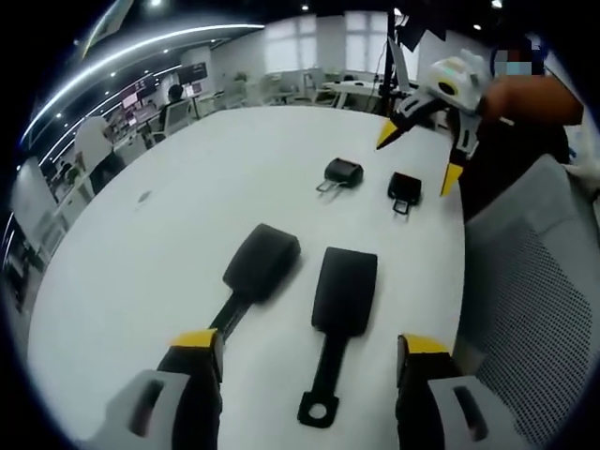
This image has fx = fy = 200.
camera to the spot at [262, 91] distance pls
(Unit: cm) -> 263.3 centimetres.
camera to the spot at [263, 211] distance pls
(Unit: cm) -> 25.5 centimetres.
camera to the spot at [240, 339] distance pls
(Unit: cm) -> 15.1 centimetres.
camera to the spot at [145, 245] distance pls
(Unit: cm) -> 22.2 centimetres.
